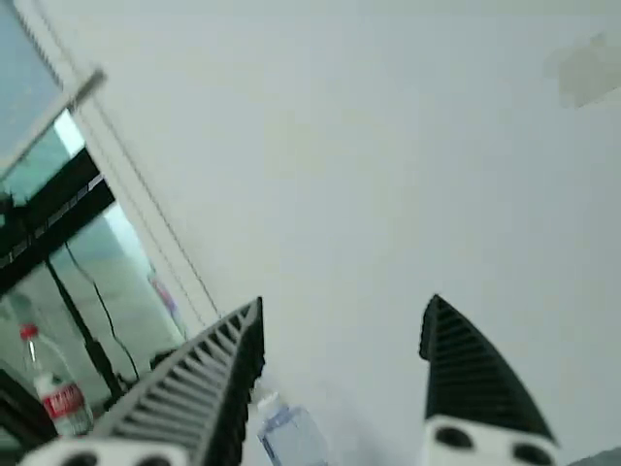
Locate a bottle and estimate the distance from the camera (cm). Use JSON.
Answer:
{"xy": [283, 427], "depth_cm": 50.0}

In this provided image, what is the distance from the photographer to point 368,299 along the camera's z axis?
599 millimetres

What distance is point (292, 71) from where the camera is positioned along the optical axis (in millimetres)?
612

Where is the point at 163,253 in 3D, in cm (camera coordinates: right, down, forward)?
(-24.0, 3.4, 72.6)

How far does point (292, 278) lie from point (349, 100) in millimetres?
262

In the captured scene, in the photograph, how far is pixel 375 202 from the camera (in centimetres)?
58.3

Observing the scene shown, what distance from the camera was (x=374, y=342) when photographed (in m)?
0.60

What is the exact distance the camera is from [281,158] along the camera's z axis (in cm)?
63.1

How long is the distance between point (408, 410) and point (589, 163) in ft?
1.24

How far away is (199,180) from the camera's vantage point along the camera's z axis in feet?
2.25

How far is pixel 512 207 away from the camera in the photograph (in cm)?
51.9

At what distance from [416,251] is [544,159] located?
18.1 centimetres

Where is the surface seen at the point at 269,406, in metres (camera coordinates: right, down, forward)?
(-0.050, 0.220, 0.560)

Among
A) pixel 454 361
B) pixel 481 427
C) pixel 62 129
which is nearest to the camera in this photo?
pixel 481 427

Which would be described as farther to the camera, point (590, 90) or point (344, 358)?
point (344, 358)

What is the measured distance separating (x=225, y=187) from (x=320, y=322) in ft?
0.82

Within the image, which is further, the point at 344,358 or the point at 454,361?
the point at 344,358

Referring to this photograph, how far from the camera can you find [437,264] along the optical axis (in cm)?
55.8
